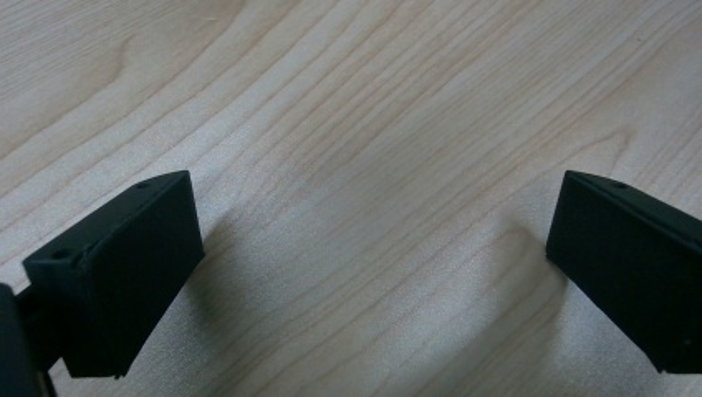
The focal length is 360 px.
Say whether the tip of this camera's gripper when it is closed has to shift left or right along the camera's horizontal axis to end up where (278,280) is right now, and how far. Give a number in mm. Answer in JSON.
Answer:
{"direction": "left", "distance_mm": 23}

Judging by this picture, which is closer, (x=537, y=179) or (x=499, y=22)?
(x=537, y=179)

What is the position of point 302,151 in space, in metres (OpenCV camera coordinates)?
(-0.015, -0.014, 0.107)

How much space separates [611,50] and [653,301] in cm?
10.0

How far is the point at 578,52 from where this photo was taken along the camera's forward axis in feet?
0.402

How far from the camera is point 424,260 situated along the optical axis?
0.314 feet

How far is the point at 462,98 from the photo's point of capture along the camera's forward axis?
0.115 meters

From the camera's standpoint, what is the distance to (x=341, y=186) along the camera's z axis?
0.339 feet

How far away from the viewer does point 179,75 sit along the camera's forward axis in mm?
117

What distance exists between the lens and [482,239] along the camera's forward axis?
0.098 m

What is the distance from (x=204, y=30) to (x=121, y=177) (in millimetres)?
58

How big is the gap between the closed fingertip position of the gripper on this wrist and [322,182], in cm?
1.4

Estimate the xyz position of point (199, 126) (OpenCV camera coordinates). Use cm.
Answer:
(-4.7, -2.2, 11.0)

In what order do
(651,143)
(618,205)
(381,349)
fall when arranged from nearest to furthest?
1. (618,205)
2. (381,349)
3. (651,143)

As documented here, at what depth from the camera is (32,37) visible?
0.122m

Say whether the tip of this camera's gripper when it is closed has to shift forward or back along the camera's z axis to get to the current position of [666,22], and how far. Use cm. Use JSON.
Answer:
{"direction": "forward", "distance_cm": 2.1}

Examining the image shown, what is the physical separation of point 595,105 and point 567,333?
0.073 m

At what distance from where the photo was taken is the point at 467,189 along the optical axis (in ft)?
0.339

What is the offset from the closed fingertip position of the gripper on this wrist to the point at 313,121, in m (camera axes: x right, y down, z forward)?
(-0.016, -0.019, 0.003)

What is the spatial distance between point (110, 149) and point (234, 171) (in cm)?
3.9

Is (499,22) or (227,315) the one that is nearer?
(227,315)

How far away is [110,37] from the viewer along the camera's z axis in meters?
0.122

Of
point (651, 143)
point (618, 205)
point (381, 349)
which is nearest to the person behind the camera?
point (618, 205)

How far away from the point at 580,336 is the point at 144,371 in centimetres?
10.7

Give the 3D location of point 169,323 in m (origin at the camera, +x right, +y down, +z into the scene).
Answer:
(-0.045, 0.031, 0.090)

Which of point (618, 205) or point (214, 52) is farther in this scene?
point (214, 52)
